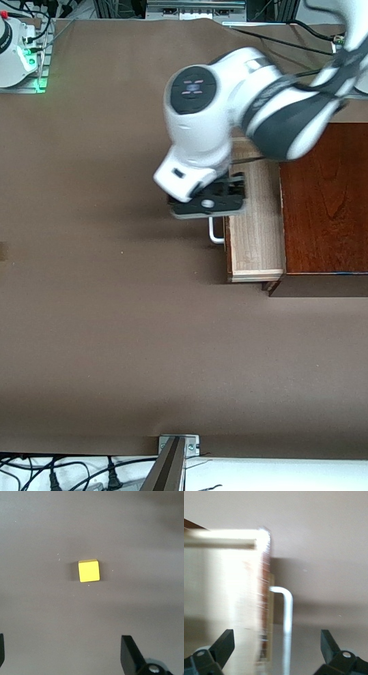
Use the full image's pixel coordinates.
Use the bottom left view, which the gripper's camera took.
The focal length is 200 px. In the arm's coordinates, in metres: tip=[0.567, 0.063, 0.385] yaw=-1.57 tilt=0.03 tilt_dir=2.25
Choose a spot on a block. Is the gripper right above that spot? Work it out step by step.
Block: pixel (89, 571)
Where the gripper would land: (76, 570)
Error right in the image ≈ 0.035 m
Error up in the image ≈ 0.003 m
Image right, in the arm's axes = (cos(yaw), sin(yaw)) = (cos(-1.57), sin(-1.57)) = (0.001, -1.000)
Image up, in the arm's axes = (-sin(yaw), cos(yaw)) = (1.000, 0.001)
Move = error right × image right + error up × image up = 0.035 × (0.001, -1.000) + 0.003 × (1.000, 0.001) = (0.003, -0.035) m
Target = tip + move = (0.567, 0.063) + (0.003, -0.035) = (0.570, 0.028) m
Length of the move = √(0.003² + (-0.035)²) = 0.035 m
Lined up (within 0.02 m)? 0.035 ≥ 0.02, so no
